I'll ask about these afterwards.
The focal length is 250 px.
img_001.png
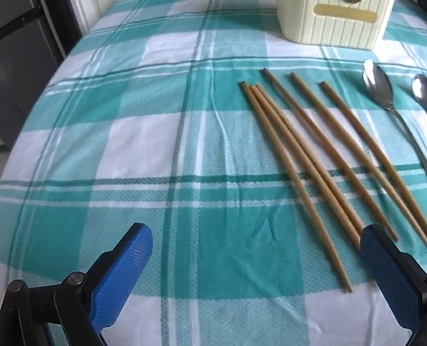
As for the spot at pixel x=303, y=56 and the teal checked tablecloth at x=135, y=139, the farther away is the spot at pixel x=303, y=56.
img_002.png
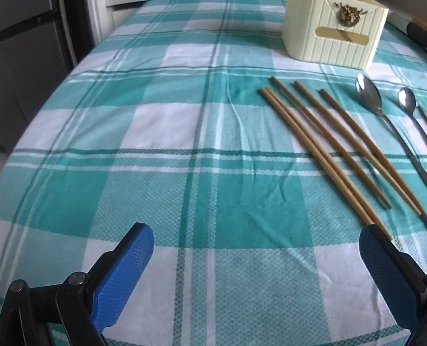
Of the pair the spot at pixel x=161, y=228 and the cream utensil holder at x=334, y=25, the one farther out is the cream utensil holder at x=334, y=25.
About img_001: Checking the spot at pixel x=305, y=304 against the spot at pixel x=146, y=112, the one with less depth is the spot at pixel x=305, y=304.
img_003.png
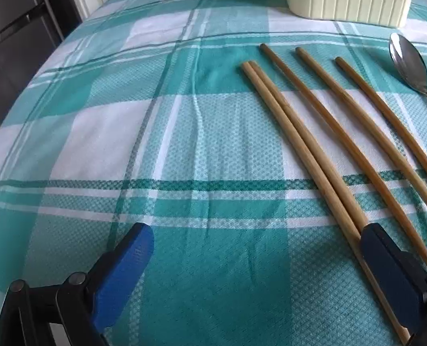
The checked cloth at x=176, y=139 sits 0.17 metres from the camera.
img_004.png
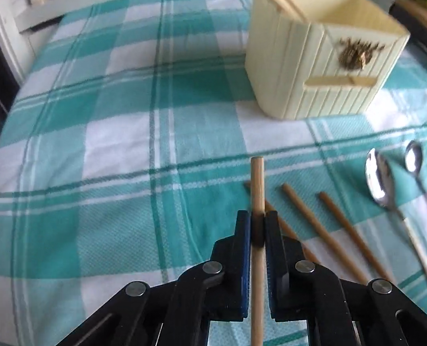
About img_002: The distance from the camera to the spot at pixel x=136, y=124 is 0.27 metres.
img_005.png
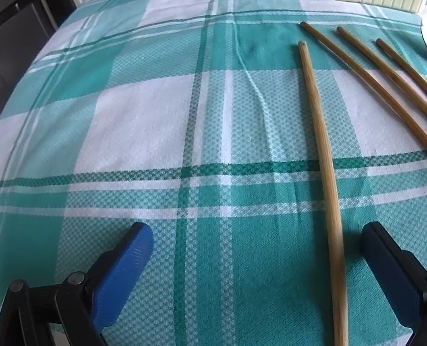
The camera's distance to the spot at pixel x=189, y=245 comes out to 0.11 metres.
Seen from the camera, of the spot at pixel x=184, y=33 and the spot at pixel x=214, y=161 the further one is the spot at pixel x=184, y=33.
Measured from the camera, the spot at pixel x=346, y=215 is 0.11 metres away.
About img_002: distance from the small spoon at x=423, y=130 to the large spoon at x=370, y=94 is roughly 0.10 metres
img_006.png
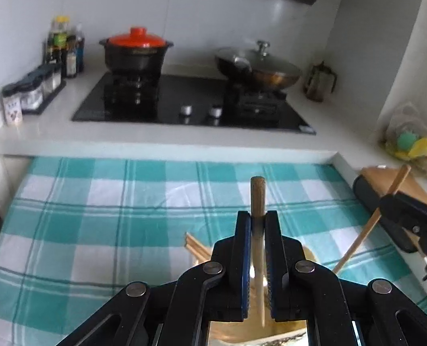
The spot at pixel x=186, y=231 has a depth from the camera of 0.47 metres.
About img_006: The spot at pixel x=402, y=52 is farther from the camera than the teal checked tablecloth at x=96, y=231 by 0.17 metres.
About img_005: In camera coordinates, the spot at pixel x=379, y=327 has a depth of 0.08 metres.
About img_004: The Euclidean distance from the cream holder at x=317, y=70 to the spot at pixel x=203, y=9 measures 0.34 metres.
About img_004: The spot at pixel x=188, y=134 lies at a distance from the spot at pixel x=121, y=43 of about 0.25 metres.
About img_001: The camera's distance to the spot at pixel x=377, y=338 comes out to 0.12 metres.
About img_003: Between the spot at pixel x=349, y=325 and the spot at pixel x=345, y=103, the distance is 0.14 metres.
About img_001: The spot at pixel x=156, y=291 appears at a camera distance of 0.16 metres.
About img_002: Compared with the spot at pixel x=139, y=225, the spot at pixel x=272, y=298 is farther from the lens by 0.04 metres.
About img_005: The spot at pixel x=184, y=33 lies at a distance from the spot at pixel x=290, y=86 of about 0.12 metres.
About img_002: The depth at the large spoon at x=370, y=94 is 0.28 metres.
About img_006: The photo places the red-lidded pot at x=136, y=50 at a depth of 0.65 metres.
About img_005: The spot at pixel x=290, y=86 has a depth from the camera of 0.15 metres.
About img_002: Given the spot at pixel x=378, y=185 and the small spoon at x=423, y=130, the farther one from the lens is the small spoon at x=423, y=130.
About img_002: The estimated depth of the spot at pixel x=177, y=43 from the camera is 0.41 metres.
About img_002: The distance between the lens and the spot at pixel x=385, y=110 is 0.28 metres.
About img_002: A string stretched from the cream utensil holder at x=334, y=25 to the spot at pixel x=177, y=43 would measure 0.27 metres.
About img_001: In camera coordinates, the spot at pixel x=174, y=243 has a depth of 0.18 metres.
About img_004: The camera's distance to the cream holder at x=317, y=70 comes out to 0.21 metres.
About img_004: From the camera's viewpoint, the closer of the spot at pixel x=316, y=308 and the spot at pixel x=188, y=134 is the spot at pixel x=316, y=308.
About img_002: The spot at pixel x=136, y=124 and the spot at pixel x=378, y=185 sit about 0.26 metres from each other.
